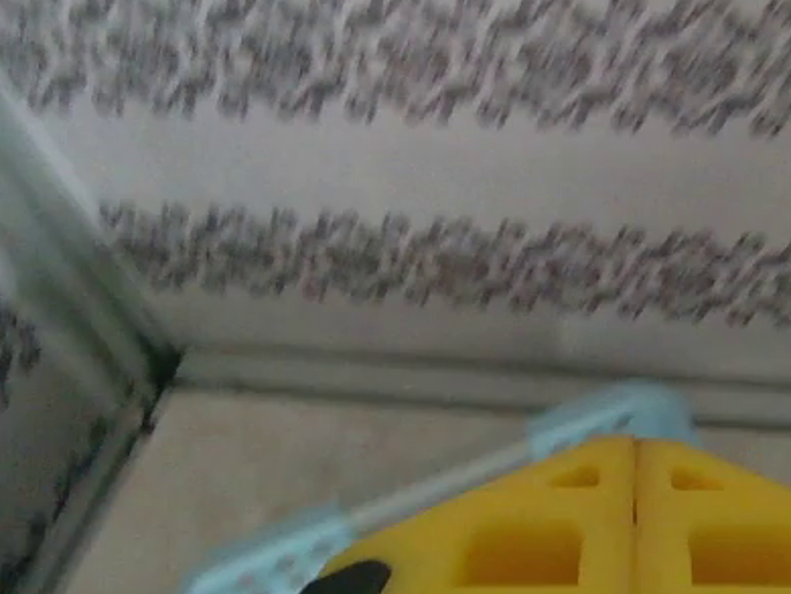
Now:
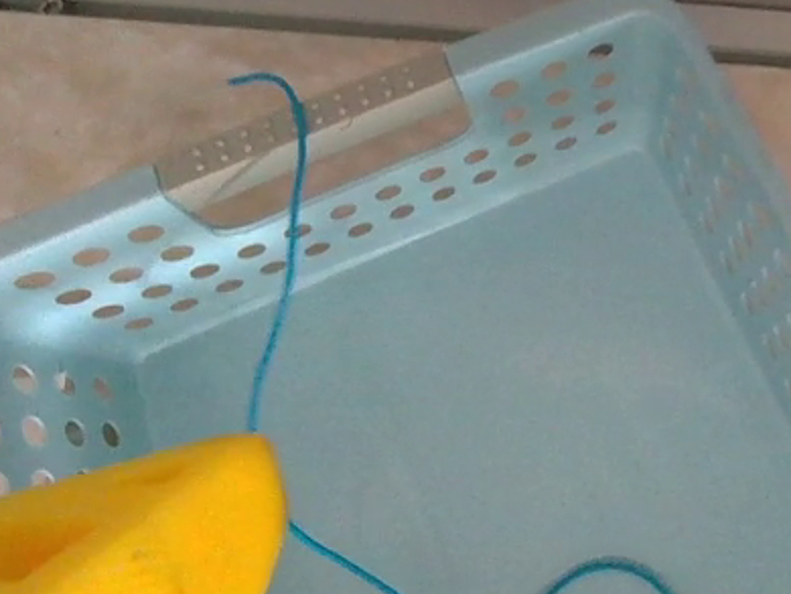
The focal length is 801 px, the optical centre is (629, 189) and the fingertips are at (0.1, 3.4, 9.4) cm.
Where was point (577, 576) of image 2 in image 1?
out of view
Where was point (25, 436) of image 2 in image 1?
out of view
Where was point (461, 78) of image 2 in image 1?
[532, 439]
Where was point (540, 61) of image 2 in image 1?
[583, 428]
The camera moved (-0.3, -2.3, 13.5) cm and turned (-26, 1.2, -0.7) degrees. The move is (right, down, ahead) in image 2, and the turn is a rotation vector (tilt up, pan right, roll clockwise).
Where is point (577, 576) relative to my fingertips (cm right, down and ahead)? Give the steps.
Same point in image 1: out of view, so can't triangulate
Estimated depth ≈ 24.1 cm
Right of the camera ≈ -1.6 cm
Down from the camera ≈ 11.8 cm
Offset = (right, down, depth) − fingertips = (-1.6, 11.8, 24.1) − (0.1, 3.4, 9.4) = (-1.7, 8.4, 14.7) cm
Is that point where the fingertips would close? no
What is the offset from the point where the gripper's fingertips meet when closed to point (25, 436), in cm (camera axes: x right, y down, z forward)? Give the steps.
Same point in image 1: out of view, so can't triangulate
Estimated depth ≈ 20.3 cm
Right of the camera ≈ -15.6 cm
Down from the camera ≈ 6.4 cm
Offset = (right, down, depth) − fingertips = (-15.6, 6.4, 20.3) − (0.1, 3.4, 9.4) = (-15.7, 3.0, 10.9) cm
Is that point where the fingertips would close? no
